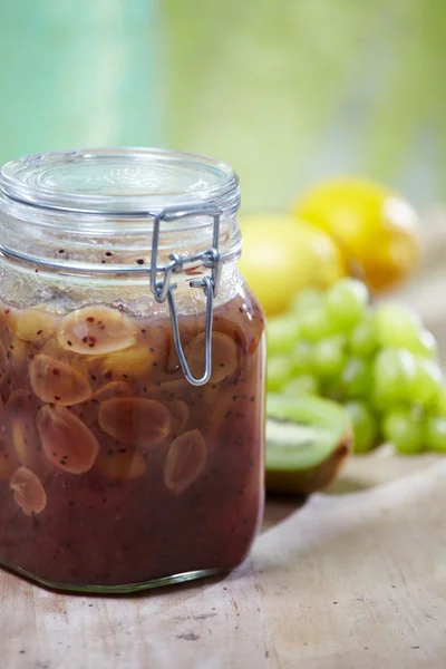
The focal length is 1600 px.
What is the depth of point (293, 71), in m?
1.188
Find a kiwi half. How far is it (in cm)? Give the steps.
Location: (304, 443)
Endpoints: (292, 493), (316, 397)
Size in the image = √((316 − 292)² + (493 − 397)²) = 99 px
Physical size ≈ 4.5 cm
Depth = focal length × physical size / size in the image = 1600 × 4.5 / 99 = 72.7 cm
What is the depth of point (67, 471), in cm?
61.6
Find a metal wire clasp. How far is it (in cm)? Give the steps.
Location: (204, 283)
Endpoints: (182, 207), (195, 384)
Size in the image = √((195 − 182)² + (384 − 207)²) = 177 px
Physical size ≈ 6.6 cm
Depth = focal length × physical size / size in the image = 1600 × 6.6 / 177 = 59.7 cm
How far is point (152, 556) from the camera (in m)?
0.631
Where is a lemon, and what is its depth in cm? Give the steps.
Location: (366, 228)
Endpoints: (314, 186), (414, 268)
Size in the image = √((414 − 314)² + (268 − 186)²) = 129 px
Physical size ≈ 7.9 cm
Depth = focal length × physical size / size in the image = 1600 × 7.9 / 129 = 98.0 cm
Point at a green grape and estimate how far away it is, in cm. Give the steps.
Location: (362, 426)
Endpoints: (357, 401), (367, 451)
Size in the image = √((367 − 357)² + (451 − 401)²) = 51 px
Physical size ≈ 2.5 cm
Depth = focal length × physical size / size in the image = 1600 × 2.5 / 51 = 78.4 cm
